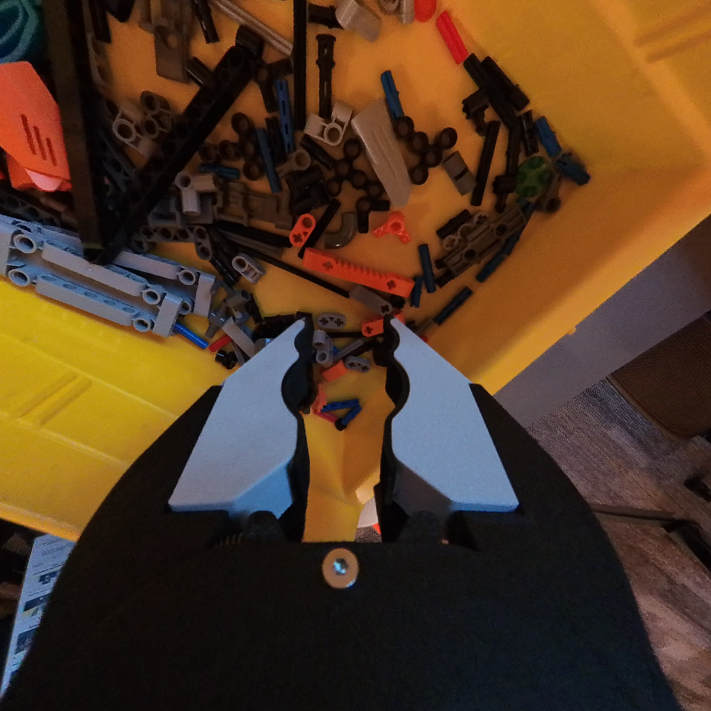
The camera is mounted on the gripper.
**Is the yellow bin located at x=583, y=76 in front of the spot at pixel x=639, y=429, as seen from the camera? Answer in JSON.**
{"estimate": true}

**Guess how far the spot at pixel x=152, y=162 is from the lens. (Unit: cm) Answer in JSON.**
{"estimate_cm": 12.1}

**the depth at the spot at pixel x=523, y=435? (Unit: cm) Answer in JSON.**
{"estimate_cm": 7.8}

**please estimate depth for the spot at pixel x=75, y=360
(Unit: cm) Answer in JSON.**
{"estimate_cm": 13.2}

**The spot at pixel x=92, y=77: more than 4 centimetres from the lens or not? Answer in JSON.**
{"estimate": true}

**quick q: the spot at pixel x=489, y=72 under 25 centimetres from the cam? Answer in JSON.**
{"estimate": true}

